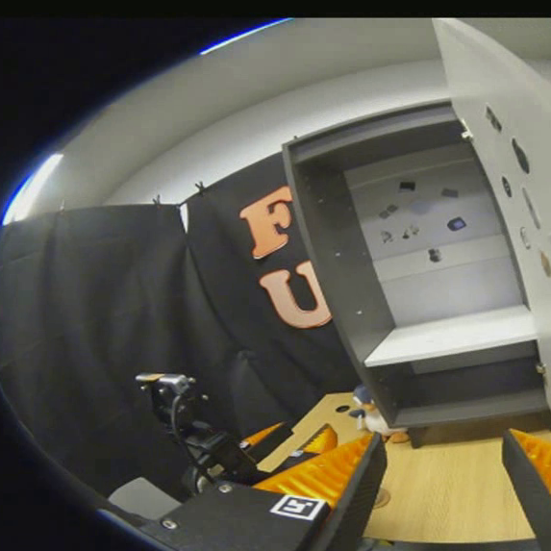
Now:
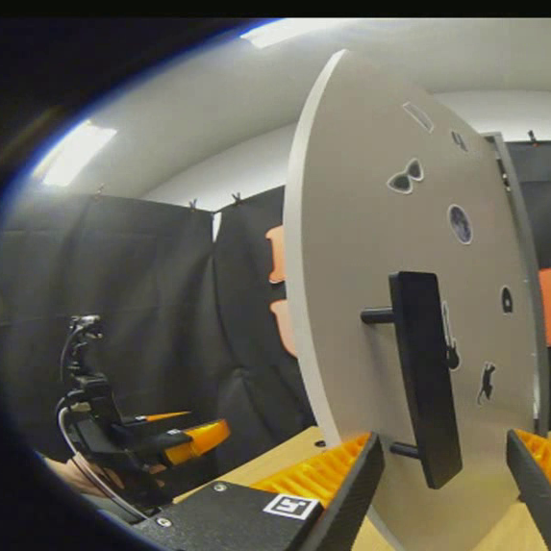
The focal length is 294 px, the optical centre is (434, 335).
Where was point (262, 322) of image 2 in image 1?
[254, 300]
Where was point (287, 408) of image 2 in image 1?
[297, 381]
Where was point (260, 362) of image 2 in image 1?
[261, 340]
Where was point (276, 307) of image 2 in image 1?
[266, 281]
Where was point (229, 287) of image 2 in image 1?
[215, 272]
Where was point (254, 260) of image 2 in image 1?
[232, 241]
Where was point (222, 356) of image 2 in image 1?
[222, 342]
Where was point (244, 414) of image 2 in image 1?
[258, 395]
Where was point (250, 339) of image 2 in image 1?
[246, 318]
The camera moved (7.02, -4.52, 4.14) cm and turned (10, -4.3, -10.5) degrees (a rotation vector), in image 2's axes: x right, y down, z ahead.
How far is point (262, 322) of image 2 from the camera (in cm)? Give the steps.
In image 1: (254, 300)
Lens distortion: too large to triangulate
Depth ≈ 92.9 cm
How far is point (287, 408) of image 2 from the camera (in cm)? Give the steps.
In image 1: (297, 381)
Lens distortion: too large to triangulate
Depth ≈ 102.0 cm
